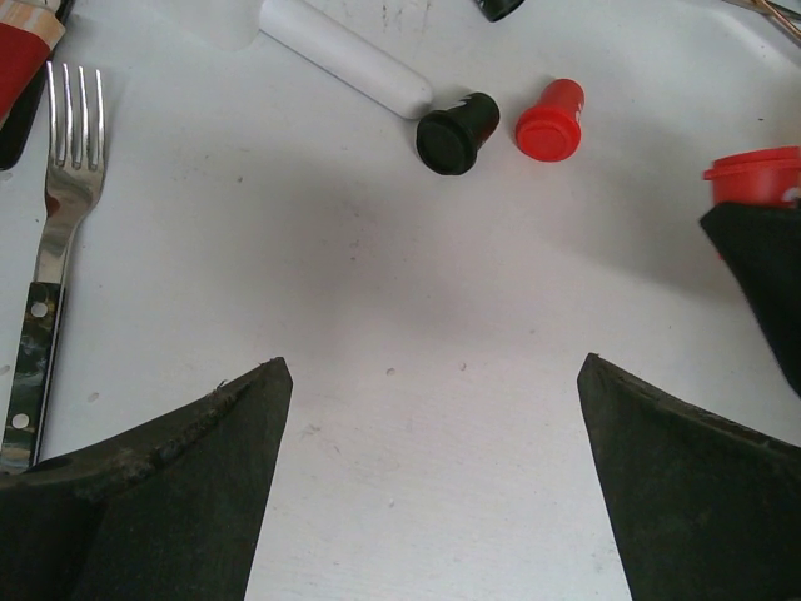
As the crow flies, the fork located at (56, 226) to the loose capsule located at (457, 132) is 19.4 cm.
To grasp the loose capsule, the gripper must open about 3.0 cm.
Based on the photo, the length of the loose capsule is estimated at 4.7 cm.
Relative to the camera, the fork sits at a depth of 22.1 cm.
